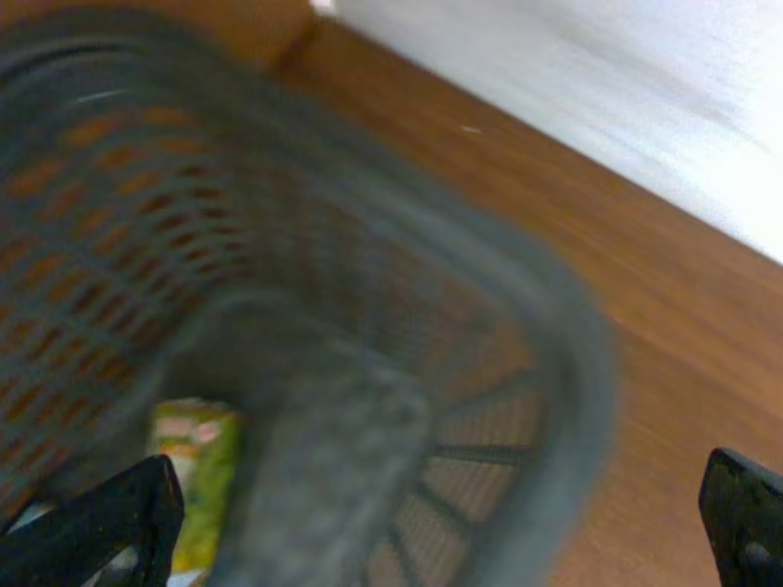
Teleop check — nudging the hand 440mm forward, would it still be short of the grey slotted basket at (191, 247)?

no

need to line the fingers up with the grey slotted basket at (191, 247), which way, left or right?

left

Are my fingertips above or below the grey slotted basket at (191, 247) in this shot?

below

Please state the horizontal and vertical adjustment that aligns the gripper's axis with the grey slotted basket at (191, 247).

left 181mm and down 63mm

